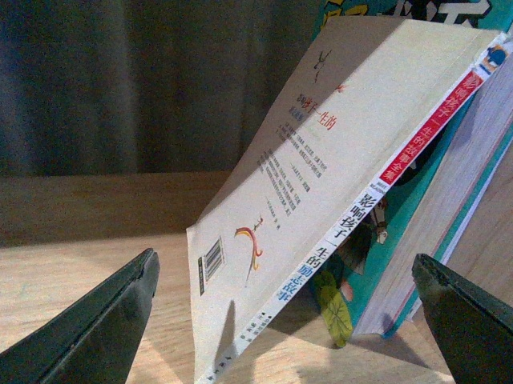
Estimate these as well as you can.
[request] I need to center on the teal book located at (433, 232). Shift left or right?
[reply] Right.
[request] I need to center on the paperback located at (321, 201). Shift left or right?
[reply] Right.
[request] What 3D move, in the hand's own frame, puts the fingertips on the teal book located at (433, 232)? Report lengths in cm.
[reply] Right: 8.5 cm, down: 3.2 cm, forward: 5.9 cm.
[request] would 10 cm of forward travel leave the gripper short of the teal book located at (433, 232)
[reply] No.
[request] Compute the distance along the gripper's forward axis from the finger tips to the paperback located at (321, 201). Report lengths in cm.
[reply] 4.9 cm.
